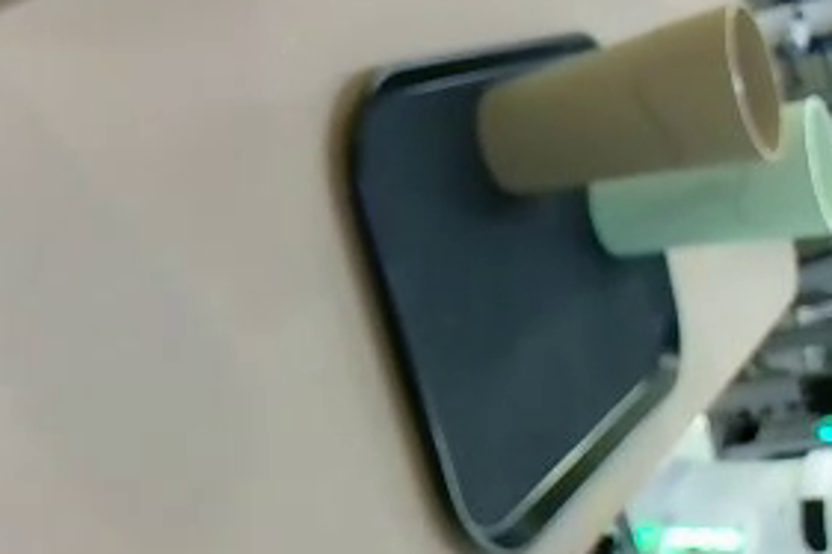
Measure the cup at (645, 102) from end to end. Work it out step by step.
Actual size ≈ 17.3 cm
Endpoints: (478, 136), (777, 76)
Size in the image = sqrt((777 - 478)^2 + (136 - 76)^2) = 305 px
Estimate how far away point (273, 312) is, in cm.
45.0
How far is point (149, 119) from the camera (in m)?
0.40
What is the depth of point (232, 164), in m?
0.44
